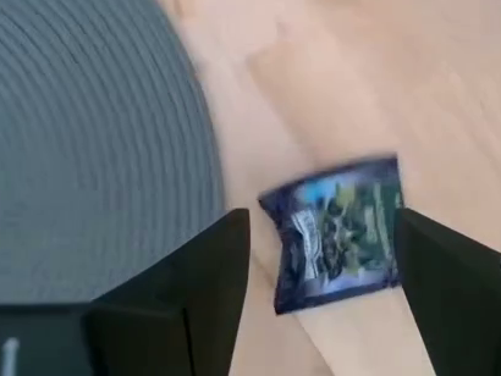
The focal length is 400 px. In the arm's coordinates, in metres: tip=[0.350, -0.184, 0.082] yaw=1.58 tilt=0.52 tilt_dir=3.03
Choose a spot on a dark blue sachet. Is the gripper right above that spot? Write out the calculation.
Dark blue sachet: at (339, 247)
Going straight down, the gripper lands at: (299, 229)
Offset right in the image ≈ 0.020 m
Offset up in the image ≈ -0.008 m
Image right, in the arm's axes = (cos(yaw), sin(yaw)) = (cos(1.58), sin(1.58)) = (-0.009, 1.000)
Image up, in the arm's axes = (-sin(yaw), cos(yaw)) = (-1.000, -0.009)
Move = offset right * image right + offset up * image up = 0.020 * (-0.009, 1.000) + (-0.008) * (-1.000, -0.009) = (0.008, 0.020) m
Goal = tip + move = (0.350, -0.184) + (0.008, 0.020) = (0.358, -0.164) m
Distance to move = sqrt(0.008^2 + 0.020^2) = 0.022 m
Lined up (within 0.02 m)? 0.022 >= 0.02, so no
